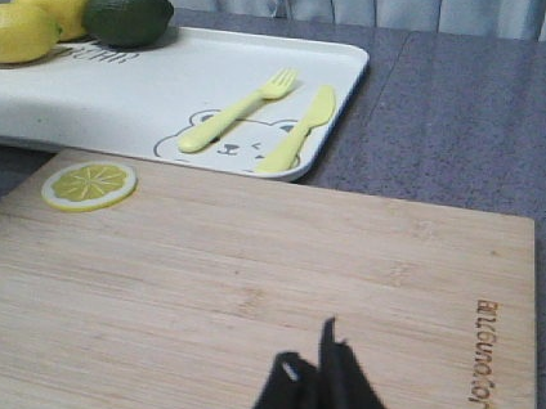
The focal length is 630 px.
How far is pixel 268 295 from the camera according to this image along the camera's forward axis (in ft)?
1.09

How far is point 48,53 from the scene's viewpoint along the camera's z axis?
65.5cm

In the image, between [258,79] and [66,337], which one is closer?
[66,337]

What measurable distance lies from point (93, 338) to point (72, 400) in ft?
0.12

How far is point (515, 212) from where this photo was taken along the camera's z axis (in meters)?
0.41

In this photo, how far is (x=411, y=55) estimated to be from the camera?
649 millimetres

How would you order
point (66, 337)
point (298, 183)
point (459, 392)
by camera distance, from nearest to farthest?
point (459, 392) < point (66, 337) < point (298, 183)

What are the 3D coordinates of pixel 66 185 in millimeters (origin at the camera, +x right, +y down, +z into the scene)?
(-133, -12, 419)

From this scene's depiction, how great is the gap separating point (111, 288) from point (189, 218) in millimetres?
72

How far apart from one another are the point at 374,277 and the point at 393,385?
2.92 inches

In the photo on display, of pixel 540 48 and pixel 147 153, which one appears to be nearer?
pixel 147 153

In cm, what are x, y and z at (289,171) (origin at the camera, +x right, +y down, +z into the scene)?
(1.1, -2.2, 43.3)

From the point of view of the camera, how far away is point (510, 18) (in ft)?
2.27

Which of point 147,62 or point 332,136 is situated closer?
point 332,136

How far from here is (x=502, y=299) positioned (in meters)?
0.32

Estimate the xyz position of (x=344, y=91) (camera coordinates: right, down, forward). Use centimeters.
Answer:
(6.4, -10.1, 56.8)

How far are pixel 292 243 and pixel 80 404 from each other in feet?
0.47

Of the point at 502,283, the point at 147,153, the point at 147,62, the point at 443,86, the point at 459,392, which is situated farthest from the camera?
the point at 147,62

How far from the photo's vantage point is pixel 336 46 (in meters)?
0.64

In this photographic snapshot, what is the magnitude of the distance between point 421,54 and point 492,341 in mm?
419

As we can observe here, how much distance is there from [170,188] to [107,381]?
15.9 cm

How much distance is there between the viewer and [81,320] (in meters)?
0.32

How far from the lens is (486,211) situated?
416 mm
